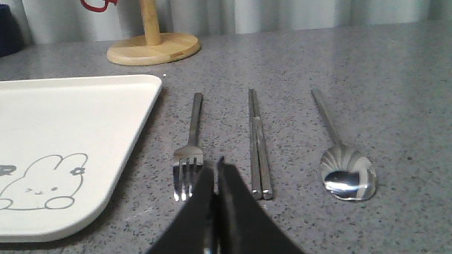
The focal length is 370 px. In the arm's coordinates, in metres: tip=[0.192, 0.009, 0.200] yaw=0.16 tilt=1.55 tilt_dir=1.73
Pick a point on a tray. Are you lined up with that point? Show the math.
Tray: at (56, 139)
Going straight down, the gripper lands: below the image
Offset right in the image ≈ -0.161 m
Offset up in the image ≈ 0.210 m
Image right, in the arm's axes = (cos(yaw), sin(yaw)) = (cos(0.16), sin(0.16)) = (0.987, 0.159)
Image up, in the arm's axes = (-sin(yaw), cos(yaw)) = (-0.159, 0.987)
Move = offset right × image right + offset up × image up = -0.161 × (0.987, 0.159) + 0.210 × (-0.159, 0.987) = (-0.192, 0.182) m
Goal = tip + move = (0.192, 0.009) + (-0.192, 0.182) = (0.000, 0.191) m
Length of the move = √((-0.192)² + 0.182²) = 0.265 m
Lined up (within 0.02 m)? 0.265 ≥ 0.02, so no
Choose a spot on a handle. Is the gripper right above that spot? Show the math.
Handle: at (198, 96)
Going straight down, the gripper lands: below the image
Offset right in the image ≈ -0.029 m
Offset up in the image ≈ 0.285 m
Image right, in the arm's axes = (cos(yaw), sin(yaw)) = (cos(0.16), sin(0.16)) = (0.987, 0.159)
Image up, in the arm's axes = (-sin(yaw), cos(yaw)) = (-0.159, 0.987)
Move = offset right × image right + offset up × image up = -0.029 × (0.987, 0.159) + 0.285 × (-0.159, 0.987) = (-0.074, 0.277) m
Goal = tip + move = (0.192, 0.009) + (-0.074, 0.277) = (0.118, 0.286) m
Length of the move = √((-0.074)² + 0.277²) = 0.287 m
Lined up (within 0.02 m)? 0.287 ≥ 0.02, so no
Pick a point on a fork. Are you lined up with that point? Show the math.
Fork: at (188, 156)
Going straight down, the gripper lands: below the image
Offset right in the image ≈ -0.030 m
Offset up in the image ≈ 0.147 m
Image right, in the arm's axes = (cos(yaw), sin(yaw)) = (cos(0.16), sin(0.16)) = (0.987, 0.159)
Image up, in the arm's axes = (-sin(yaw), cos(yaw)) = (-0.159, 0.987)
Move = offset right × image right + offset up × image up = -0.030 × (0.987, 0.159) + 0.147 × (-0.159, 0.987) = (-0.053, 0.140) m
Goal = tip + move = (0.192, 0.009) + (-0.053, 0.140) = (0.139, 0.149) m
Length of the move = √((-0.053)² + 0.140²) = 0.150 m
Lined up (within 0.02 m)? 0.150 ≥ 0.02, so no
